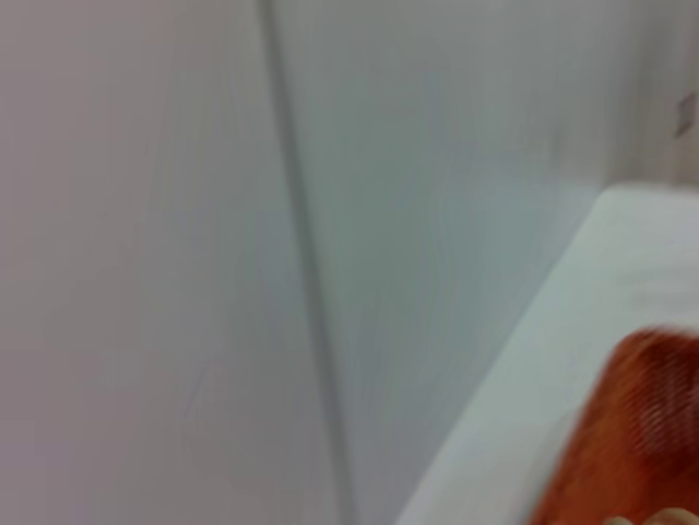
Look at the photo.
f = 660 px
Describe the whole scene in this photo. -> The blurry view is mostly filled by a pale grey, upright panel with a darker vertical seam running down it. To the right is a white surface with a reddish-orange, woven-looking container on it, partly cut off by the edge of the photo. A small dark mark shows on the pale background at the upper right.
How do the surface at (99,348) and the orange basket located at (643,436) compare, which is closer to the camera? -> the surface at (99,348)
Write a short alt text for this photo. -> Blurry close view of a pale grey panel beside a white surface holding a reddish-orange container.
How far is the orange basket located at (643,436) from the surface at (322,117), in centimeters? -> 31.4 cm
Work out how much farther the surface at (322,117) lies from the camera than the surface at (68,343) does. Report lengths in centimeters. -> 9.5 cm
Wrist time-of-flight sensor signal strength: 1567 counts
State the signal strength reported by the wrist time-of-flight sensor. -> The wrist time-of-flight sensor reports a signal strength of 1567 counts.
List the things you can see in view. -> A pale grey panel with a dark seam, a white surface, part of a reddish-orange basket-like container and a small dark mark at the upper right.
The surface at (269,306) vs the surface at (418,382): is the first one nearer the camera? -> yes
